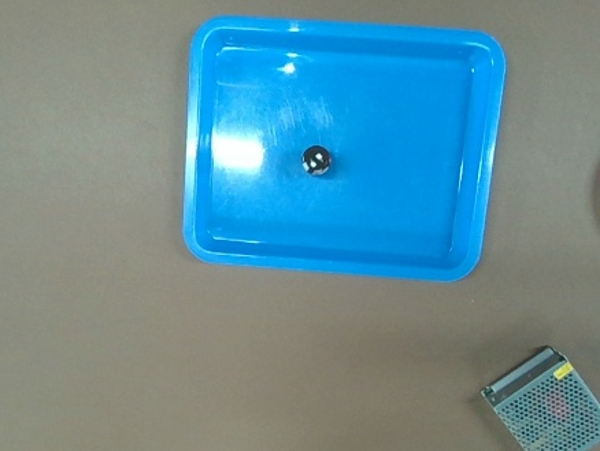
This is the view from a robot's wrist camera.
### The blue tray is how far from the camera?
61.5 centimetres

### I'm wondering whether the blue tray is less wide than 50 centimetres. True or false?
true

